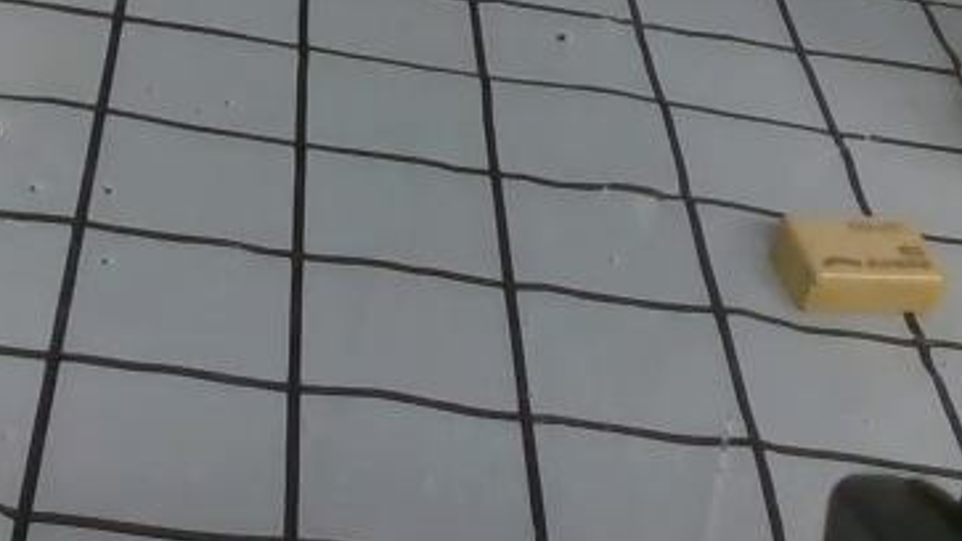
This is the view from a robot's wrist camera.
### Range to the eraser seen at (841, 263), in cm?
38

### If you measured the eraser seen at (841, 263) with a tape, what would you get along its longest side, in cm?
4

